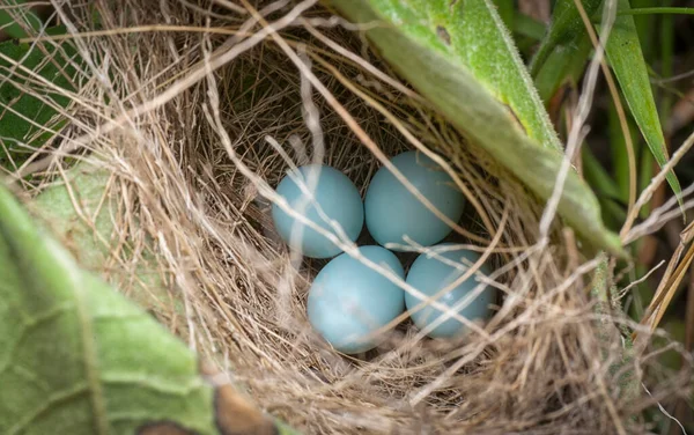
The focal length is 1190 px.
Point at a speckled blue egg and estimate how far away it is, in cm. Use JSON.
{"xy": [355, 300], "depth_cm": 20.7}
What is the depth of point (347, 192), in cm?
21.6
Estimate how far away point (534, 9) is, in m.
0.24
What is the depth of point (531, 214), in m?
0.19
